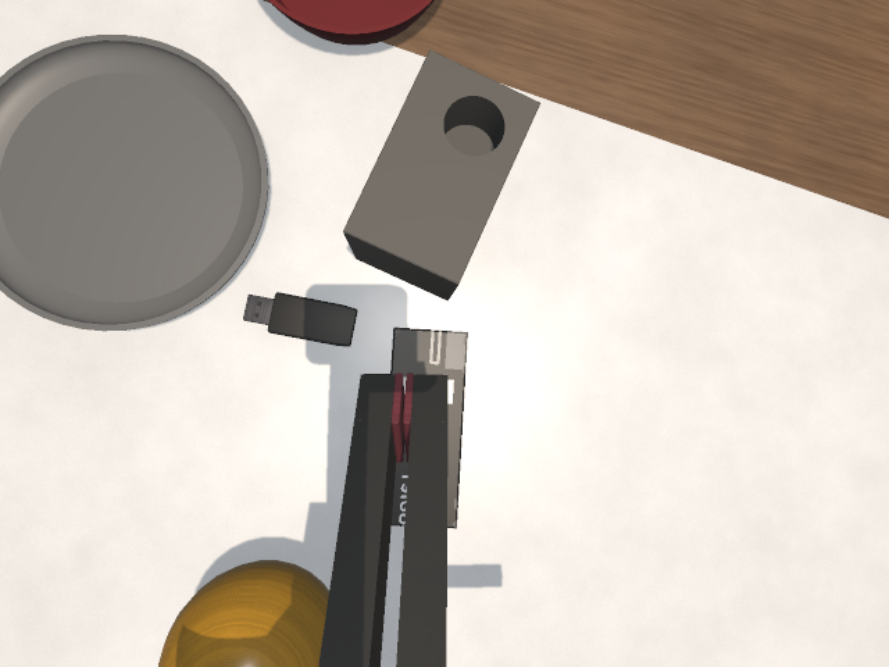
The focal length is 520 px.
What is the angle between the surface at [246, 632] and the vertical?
About 53 deg
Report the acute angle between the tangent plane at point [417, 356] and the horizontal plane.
About 0 deg
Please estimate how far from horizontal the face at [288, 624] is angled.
About 51 deg
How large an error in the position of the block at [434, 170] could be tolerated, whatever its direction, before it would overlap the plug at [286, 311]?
About 2 cm
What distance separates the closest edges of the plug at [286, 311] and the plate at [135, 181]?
About 1 cm
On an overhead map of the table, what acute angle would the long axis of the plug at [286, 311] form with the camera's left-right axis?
About 11 deg
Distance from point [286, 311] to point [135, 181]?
About 9 cm
